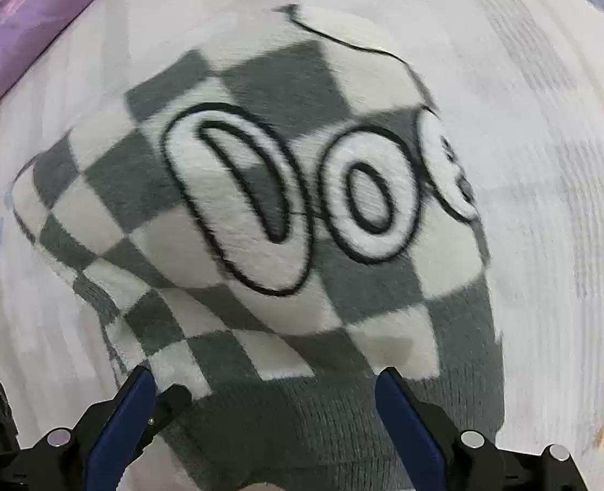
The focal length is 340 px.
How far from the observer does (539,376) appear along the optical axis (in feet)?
0.720

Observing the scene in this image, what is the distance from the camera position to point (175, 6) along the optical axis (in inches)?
14.47

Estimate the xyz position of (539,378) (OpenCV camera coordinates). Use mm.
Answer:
(209, 104, 219)

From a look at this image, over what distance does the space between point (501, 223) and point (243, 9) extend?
0.362 meters

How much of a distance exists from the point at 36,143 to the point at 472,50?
0.690 m

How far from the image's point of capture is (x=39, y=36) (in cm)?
39.5

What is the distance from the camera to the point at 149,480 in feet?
1.148

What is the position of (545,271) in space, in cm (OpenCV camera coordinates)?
(19.9, 1.4, 22.1)

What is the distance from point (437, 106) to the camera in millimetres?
257

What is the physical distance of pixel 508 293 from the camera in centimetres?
23.2

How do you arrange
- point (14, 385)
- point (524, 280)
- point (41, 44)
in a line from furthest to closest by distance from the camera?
point (14, 385) → point (41, 44) → point (524, 280)

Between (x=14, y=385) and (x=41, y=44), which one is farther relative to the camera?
(x=14, y=385)

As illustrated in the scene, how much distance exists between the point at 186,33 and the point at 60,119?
0.932 feet

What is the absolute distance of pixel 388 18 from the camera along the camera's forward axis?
0.905ft

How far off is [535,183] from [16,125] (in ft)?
2.915

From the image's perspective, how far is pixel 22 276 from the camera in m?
0.469

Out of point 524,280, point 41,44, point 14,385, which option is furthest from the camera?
point 14,385

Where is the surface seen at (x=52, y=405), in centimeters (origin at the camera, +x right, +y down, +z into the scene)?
(-46.0, 28.8, 44.3)

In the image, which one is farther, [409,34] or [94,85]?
[94,85]

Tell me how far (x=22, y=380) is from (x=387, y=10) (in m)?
0.880

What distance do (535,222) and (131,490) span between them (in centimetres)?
61.4

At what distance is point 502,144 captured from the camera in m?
0.236

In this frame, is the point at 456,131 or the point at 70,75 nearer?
the point at 456,131
